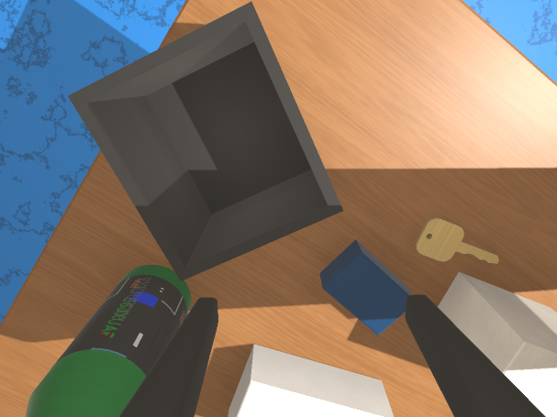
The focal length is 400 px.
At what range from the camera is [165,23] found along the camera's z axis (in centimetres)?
81.7

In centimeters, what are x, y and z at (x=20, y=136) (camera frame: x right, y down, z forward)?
(-57.0, -16.0, 88.8)

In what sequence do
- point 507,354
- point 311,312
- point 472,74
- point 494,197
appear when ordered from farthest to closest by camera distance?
point 311,312 > point 494,197 > point 472,74 > point 507,354

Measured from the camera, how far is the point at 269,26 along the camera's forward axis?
228 mm

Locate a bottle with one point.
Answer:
[112, 352]

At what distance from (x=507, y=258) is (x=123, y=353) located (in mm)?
249

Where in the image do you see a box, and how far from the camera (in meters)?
(520,344), 0.203 meters

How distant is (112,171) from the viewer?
0.254 meters

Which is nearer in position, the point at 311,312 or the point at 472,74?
the point at 472,74

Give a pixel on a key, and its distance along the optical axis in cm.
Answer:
(447,242), 26.6 cm

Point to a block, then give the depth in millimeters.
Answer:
[365,288], 253 millimeters

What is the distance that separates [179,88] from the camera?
236 millimetres

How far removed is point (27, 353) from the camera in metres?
0.296

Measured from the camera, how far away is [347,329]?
29.0cm

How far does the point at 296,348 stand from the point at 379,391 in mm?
67

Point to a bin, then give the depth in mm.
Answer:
[210, 144], 246 mm

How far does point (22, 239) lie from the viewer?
0.964 metres

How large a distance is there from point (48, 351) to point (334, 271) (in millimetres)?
219

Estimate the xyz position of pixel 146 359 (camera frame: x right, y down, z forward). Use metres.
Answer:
(-0.066, 0.075, 0.199)

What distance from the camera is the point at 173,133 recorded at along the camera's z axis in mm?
244

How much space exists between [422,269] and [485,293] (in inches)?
1.63

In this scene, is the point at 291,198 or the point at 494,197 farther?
the point at 494,197
